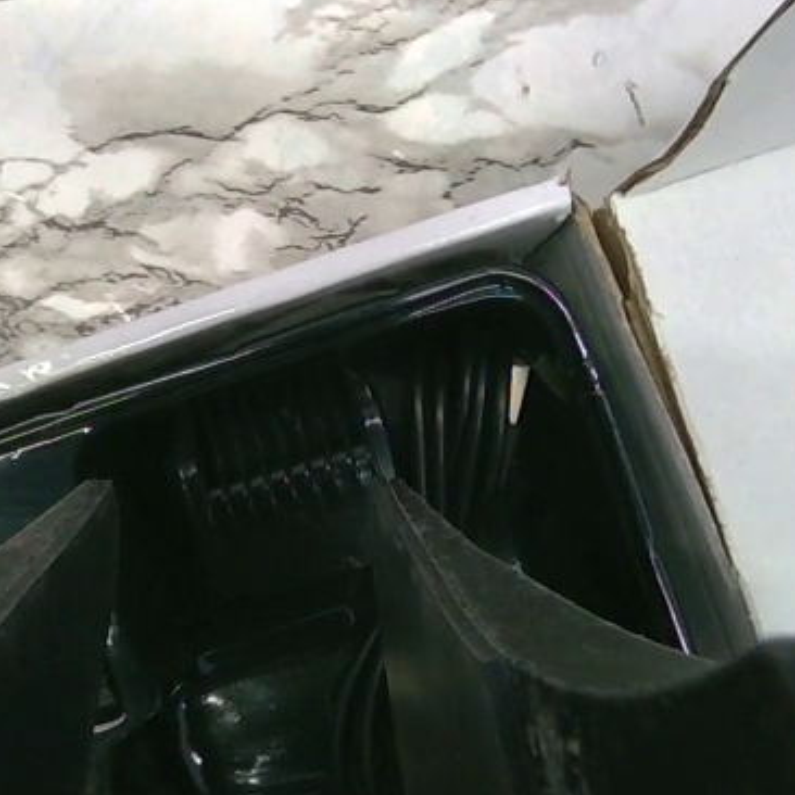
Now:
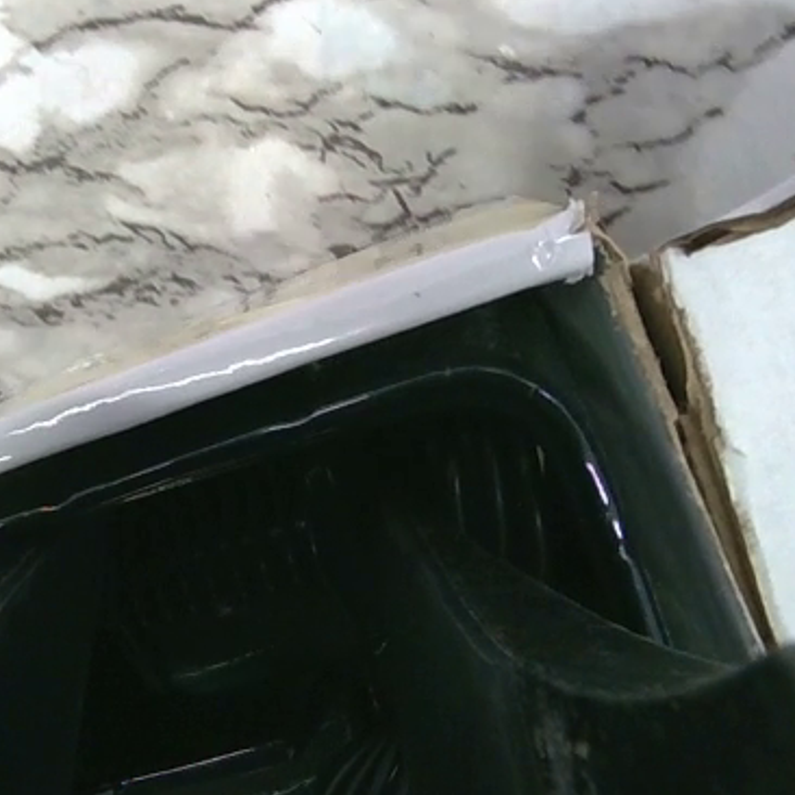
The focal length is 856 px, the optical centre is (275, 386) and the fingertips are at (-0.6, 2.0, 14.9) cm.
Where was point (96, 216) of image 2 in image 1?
[123, 260]
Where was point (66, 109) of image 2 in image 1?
[108, 190]
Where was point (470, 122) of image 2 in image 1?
[376, 198]
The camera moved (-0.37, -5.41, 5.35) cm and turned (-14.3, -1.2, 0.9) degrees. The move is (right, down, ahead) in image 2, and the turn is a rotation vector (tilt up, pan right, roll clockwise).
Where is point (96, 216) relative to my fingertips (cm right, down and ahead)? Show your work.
In image 1: (123, 260)
Lens distortion: small
Corrected for the turn = (123, 260) rotated by (14.3, 1.2, -0.9) degrees = (127, 32)
Parallax in y = 32 - 216 = -184 px
Pixels from centre = 32 - 386 = -354 px
Depth = (focal length × move down - pixels from centre × move ahead) / parallax = (856 × (-5.41) - (-354) × 5.35) / (-184) = (-4630.96 - (-1893.9)) / (-184) = -2737.06 / (-184) = 14.9 cm
Right of the camera = (x - centre x) × depth / focal length = (96 - 275) × 14.9 / 856 = -3.1 cm
Down from the camera = (y - centre y) × depth / focal length = (216 - 386) × 14.9 / 856 = -3.0 cm
From the fingertips = (right, down, depth) - fingertips = (-3.1, -3.0, 14.9) - (-0.6, 2.0, 14.9) = (-2.5, -5.0, 0.0) cm
Would closing now pinch that exact spot? no
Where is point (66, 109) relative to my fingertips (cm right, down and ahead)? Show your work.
In image 1: (108, 190)
Lens distortion: small
Corrected for the turn = (108, 190) rotated by (14.3, 1.2, -0.9) degrees = (107, -50)
Parallax in y = -50 - 109 = -159 px
Pixels from centre = -50 - 386 = -436 px
Depth = (focal length × move down - pixels from centre × move ahead) / parallax = (856 × (-5.41) - (-436) × 5.35) / (-159) = (-4630.96 - (-2332.6)) / (-159) = -2298.36 / (-159) = 14.5 cm
Right of the camera = (x - centre x) × depth / focal length = (66 - 275) × 14.5 / 856 = -3.5 cm
Down from the camera = (y - centre y) × depth / focal length = (109 - 386) × 14.5 / 856 = -4.7 cm
From the fingertips = (right, down, depth) - fingertips = (-3.5, -4.7, 14.5) - (-0.6, 2.0, 14.9) = (-2.9, -6.7, -0.4) cm
Would closing now pinch that exact spot? no
